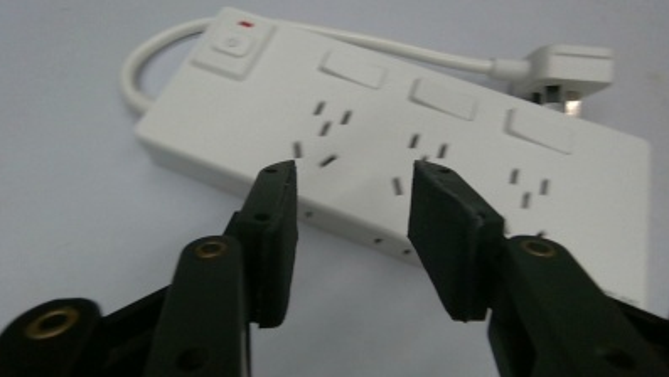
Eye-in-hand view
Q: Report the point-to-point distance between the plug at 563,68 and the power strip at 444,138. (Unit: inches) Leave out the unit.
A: 2.7
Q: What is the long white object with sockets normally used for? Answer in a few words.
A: Powering several electrical devices
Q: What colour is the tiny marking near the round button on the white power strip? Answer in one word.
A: Red
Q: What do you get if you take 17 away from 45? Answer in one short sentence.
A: Taking 17 away from 45 leaves 28.
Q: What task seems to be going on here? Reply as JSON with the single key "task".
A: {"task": "reaching toward a power strip with a gripper"}
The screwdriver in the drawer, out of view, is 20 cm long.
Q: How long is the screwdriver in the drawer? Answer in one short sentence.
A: The screwdriver is 20 cm long.
